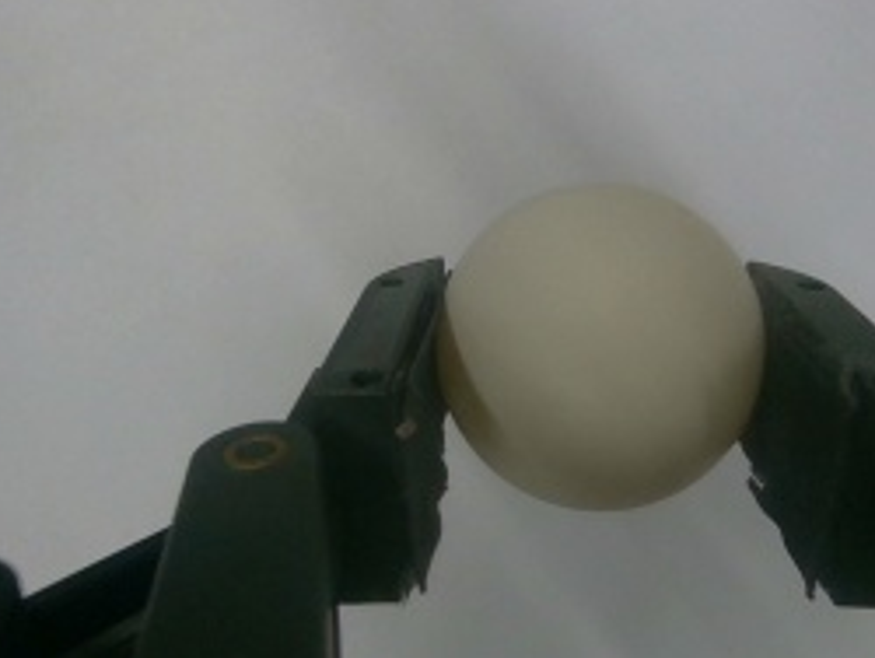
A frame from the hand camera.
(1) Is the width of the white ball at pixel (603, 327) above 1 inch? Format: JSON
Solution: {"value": true}
